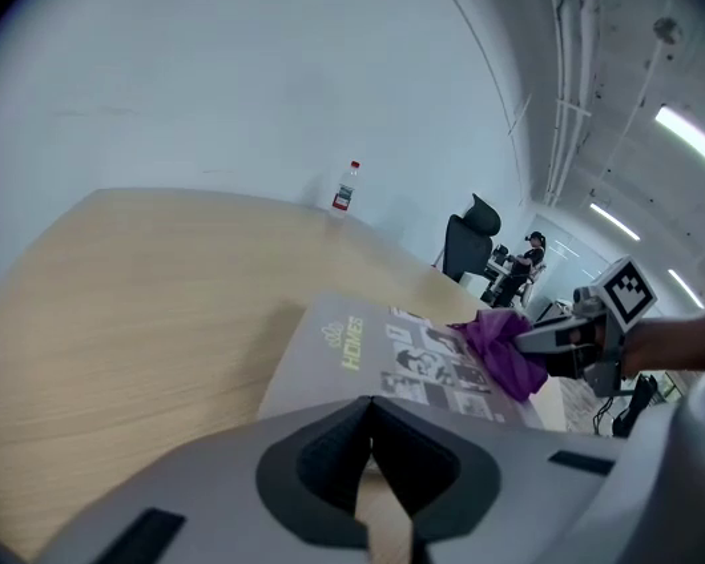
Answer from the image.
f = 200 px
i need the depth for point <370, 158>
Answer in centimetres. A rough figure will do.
91
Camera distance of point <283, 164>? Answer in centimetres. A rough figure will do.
70
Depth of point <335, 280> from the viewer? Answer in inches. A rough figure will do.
13
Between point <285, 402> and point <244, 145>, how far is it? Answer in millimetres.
788
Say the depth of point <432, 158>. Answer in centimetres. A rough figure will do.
115
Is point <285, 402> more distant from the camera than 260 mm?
Nope
